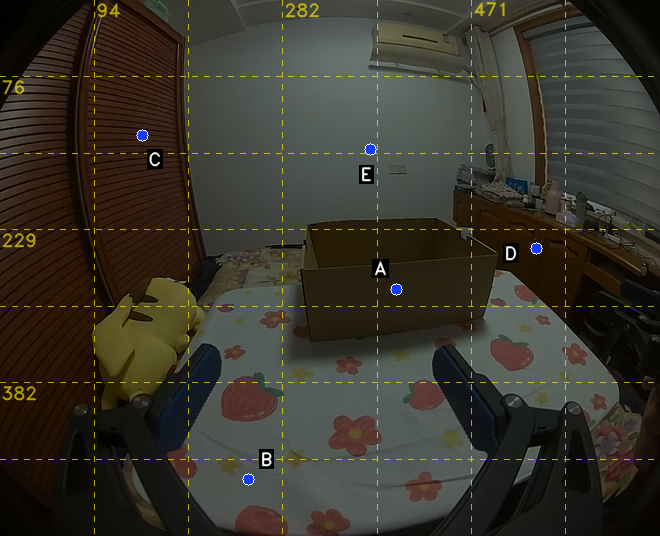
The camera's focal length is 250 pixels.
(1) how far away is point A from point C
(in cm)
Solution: 104.1
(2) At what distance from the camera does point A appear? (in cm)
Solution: 34.1
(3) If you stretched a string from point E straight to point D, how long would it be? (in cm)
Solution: 155.0
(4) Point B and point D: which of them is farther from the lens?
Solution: point D
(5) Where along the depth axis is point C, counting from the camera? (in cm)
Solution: 67.3
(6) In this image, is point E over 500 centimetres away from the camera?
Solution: No
